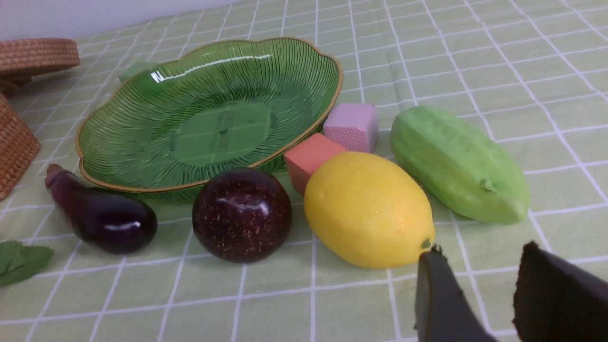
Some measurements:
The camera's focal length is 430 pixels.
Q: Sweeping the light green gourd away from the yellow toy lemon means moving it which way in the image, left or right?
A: Right
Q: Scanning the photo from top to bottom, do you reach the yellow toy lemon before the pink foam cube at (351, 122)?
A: No
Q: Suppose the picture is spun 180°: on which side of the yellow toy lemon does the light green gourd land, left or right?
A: Left
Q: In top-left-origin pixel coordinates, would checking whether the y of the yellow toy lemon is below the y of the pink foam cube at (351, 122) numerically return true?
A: No
